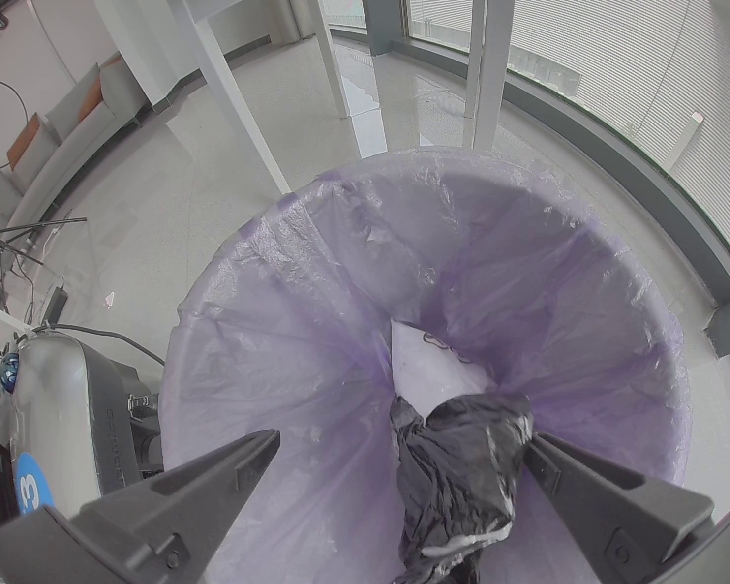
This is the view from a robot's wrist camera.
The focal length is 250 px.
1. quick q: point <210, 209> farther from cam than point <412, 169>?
Yes
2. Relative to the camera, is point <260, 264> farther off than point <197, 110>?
No
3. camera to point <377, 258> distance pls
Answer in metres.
0.155
